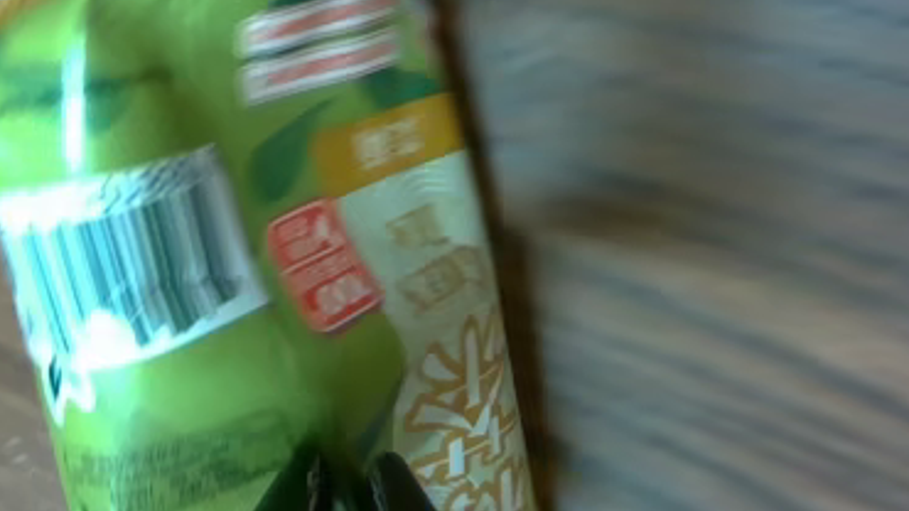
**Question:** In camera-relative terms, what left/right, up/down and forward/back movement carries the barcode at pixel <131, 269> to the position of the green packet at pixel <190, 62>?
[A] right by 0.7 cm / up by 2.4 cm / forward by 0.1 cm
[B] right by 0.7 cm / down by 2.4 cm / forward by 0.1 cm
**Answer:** [A] right by 0.7 cm / up by 2.4 cm / forward by 0.1 cm

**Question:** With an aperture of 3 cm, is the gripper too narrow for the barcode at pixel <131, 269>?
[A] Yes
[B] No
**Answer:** [B] No

